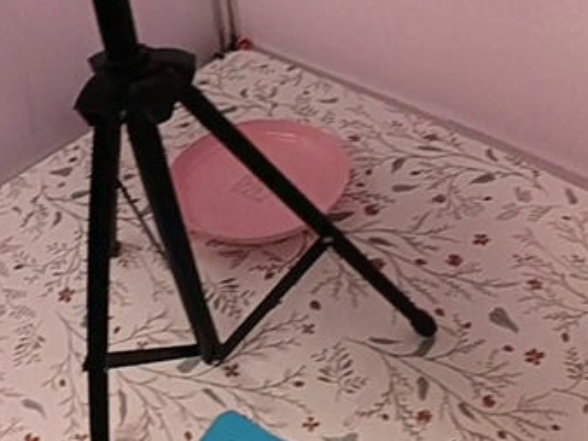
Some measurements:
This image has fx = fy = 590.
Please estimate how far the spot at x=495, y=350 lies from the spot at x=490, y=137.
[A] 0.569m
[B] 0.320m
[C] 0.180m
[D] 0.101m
[B] 0.320m
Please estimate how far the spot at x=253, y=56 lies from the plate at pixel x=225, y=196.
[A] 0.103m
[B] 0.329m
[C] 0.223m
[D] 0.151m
[B] 0.329m
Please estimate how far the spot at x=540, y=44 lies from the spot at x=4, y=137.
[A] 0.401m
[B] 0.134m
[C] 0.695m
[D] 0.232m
[C] 0.695m
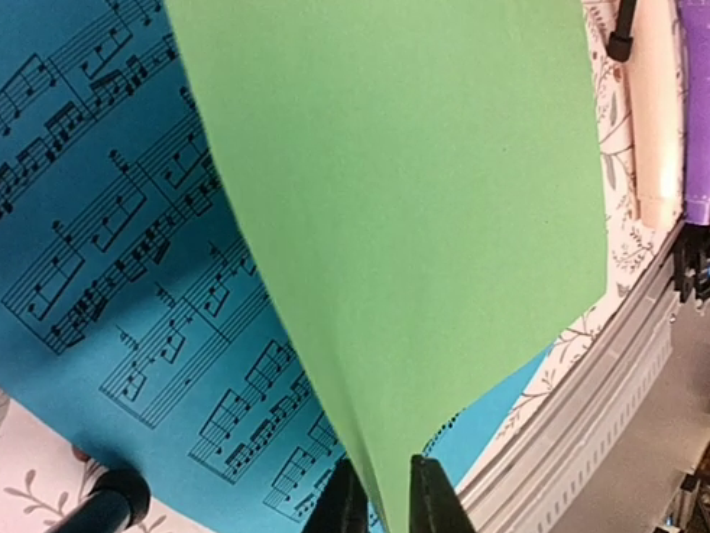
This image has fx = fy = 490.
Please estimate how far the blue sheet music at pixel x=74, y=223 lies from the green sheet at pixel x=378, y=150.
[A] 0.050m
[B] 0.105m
[B] 0.105m
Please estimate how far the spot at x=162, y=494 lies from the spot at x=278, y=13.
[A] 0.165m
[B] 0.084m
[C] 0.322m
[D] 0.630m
[A] 0.165m
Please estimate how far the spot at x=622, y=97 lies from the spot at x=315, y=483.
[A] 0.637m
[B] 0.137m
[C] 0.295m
[C] 0.295m
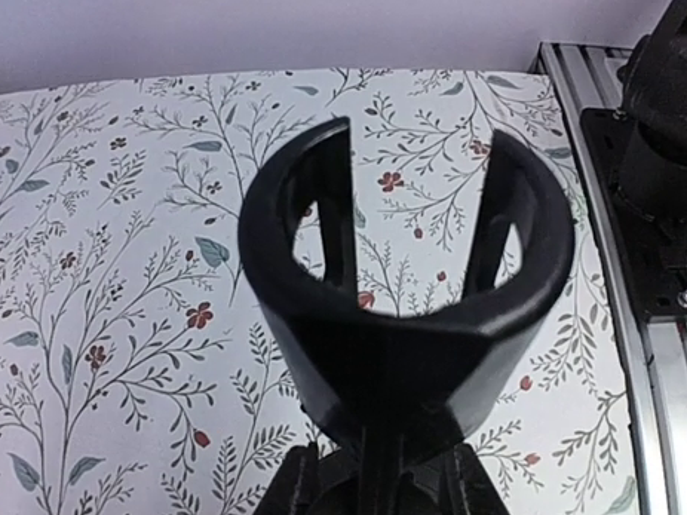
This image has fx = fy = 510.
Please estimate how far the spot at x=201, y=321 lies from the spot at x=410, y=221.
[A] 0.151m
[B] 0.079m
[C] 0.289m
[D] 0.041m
[A] 0.151m
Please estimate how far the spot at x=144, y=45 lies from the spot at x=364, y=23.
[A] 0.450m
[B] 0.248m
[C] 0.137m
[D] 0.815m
[B] 0.248m
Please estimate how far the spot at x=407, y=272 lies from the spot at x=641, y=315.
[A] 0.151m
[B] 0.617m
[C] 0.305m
[A] 0.151m
